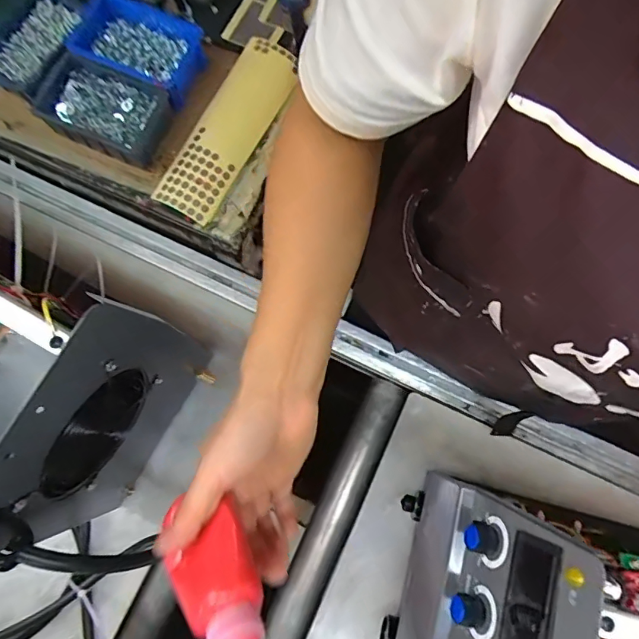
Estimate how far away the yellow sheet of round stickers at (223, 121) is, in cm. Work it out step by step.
Opposite edges: (281, 46), (176, 212)
Actual size: about 25.6 cm
Size in pixels = sqrt((281 - 176)^2 + (212 - 46)^2) = 196 px
Focal length: about 470 px
Distance = focal length * actual size / size in pixels = 470 * 25.6 / 196 = 61.4 cm
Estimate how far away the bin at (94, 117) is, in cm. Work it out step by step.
Opposite edges: (42, 83), (166, 133)
Actual size: about 17.0 cm
Size in pixels = sqrt((166 - 42)^2 + (133 - 83)^2) = 134 px
Distance = focal length * actual size / size in pixels = 470 * 17.0 / 134 = 59.6 cm
